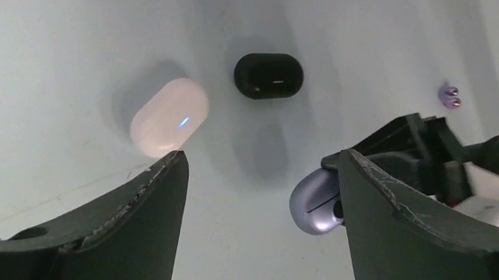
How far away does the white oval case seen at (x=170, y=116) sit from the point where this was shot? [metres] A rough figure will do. 0.28 m
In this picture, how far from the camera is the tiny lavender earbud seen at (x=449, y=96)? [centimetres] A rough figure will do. 48 cm
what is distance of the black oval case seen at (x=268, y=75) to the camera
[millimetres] 329 mm
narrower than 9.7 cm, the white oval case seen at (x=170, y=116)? Yes
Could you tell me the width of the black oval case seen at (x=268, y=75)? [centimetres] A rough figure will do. 4 cm
